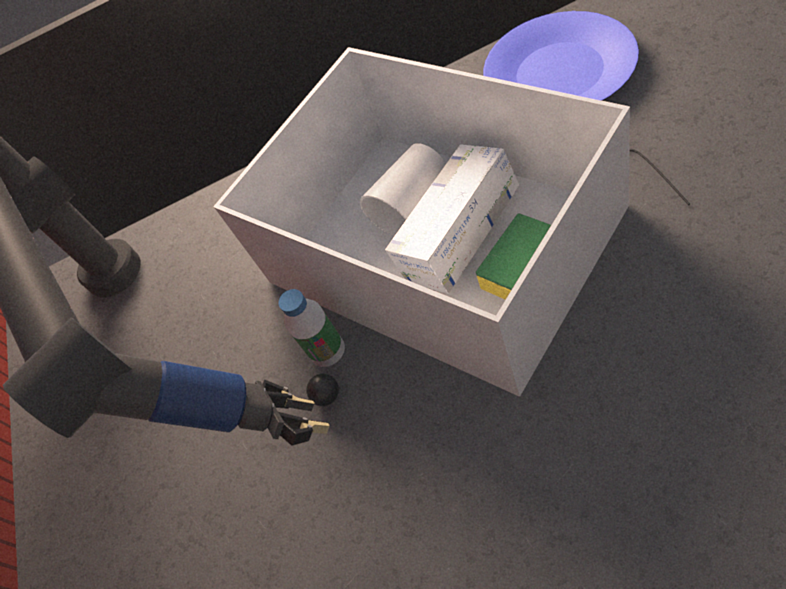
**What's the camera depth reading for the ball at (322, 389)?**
approx. 83.2 centimeters

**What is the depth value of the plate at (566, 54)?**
approx. 107.9 centimeters

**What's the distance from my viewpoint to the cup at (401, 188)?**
approx. 91.7 centimeters

